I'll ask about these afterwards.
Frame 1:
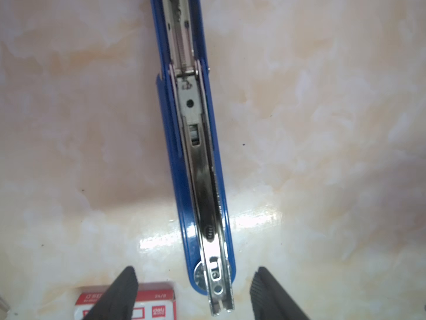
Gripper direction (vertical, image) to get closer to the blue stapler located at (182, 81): up.
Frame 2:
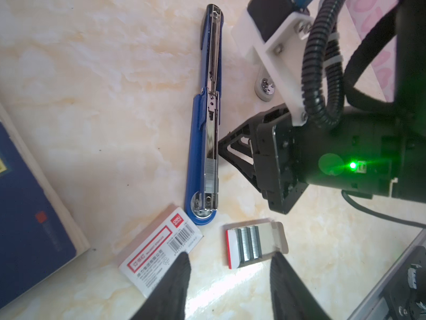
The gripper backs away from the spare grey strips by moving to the left.
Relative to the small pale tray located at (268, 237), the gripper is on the left.
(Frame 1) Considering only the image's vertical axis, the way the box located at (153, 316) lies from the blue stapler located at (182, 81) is down.
